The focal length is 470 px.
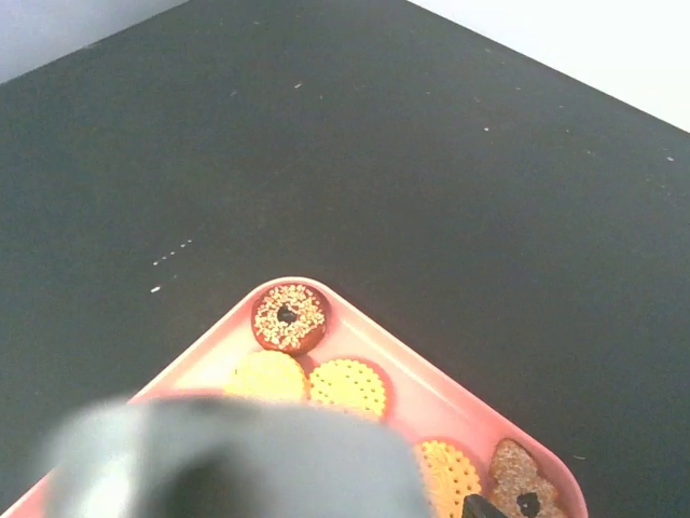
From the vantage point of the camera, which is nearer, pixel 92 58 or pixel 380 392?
pixel 380 392

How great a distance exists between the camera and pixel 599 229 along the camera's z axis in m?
0.330

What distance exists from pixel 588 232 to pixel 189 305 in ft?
0.919

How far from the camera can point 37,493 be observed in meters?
0.230

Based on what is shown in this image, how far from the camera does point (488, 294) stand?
30.1cm

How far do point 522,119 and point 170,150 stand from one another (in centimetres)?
29.7

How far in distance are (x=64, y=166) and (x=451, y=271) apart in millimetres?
305

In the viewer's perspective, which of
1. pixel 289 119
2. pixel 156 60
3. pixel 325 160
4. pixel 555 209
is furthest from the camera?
pixel 156 60

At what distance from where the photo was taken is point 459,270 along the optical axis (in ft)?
1.024

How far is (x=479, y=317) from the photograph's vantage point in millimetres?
291

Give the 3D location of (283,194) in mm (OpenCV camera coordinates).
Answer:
(-45, -48, 352)

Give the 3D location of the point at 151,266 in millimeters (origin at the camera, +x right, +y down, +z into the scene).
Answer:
(-128, 5, 317)

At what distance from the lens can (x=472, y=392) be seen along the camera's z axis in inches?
10.40

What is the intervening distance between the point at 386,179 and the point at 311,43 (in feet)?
0.651

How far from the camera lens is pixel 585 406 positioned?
0.258m

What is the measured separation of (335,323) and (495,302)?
0.104 m

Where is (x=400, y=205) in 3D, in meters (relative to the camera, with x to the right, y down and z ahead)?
(0.042, -0.039, 0.344)

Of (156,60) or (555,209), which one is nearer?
(555,209)

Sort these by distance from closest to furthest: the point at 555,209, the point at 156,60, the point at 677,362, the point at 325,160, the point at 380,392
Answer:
the point at 380,392 < the point at 677,362 < the point at 555,209 < the point at 325,160 < the point at 156,60

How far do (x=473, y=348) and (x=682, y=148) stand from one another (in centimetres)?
27.5

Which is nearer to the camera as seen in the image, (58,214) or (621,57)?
(58,214)

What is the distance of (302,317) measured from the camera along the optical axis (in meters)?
0.272

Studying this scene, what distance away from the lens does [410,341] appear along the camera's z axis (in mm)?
283
